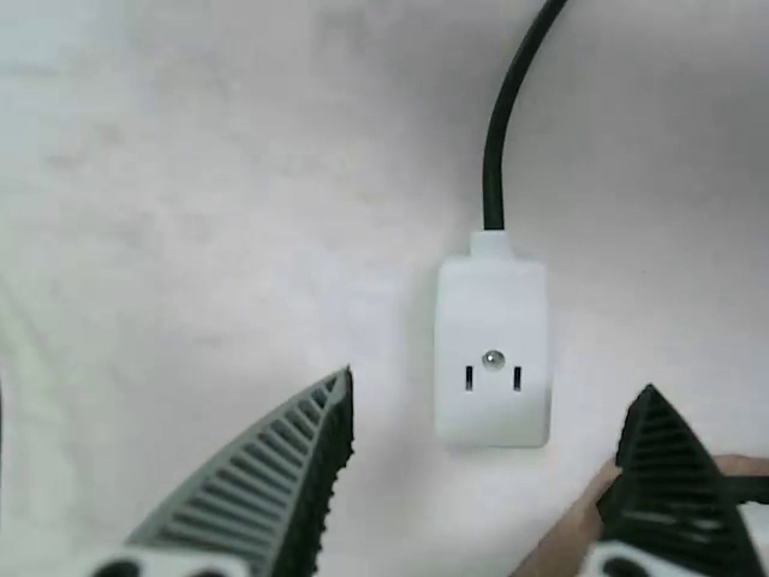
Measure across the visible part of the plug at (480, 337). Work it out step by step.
Physical size ≈ 3.2 cm
Opposite edges: (435, 337), (549, 339)
Size in pixels = √((549 − 435)² + (339 − 337)²) = 114 px
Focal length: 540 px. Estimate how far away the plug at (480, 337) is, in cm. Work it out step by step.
Depth = focal length × physical size / size in pixels = 540 × 3.2 / 114 = 15.2 cm
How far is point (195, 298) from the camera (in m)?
0.18
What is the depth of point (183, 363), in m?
0.18
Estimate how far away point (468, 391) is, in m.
0.16
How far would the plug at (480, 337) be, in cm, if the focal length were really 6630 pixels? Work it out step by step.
Depth = focal length × physical size / size in pixels = 6630 × 3.2 / 114 = 186.1 cm
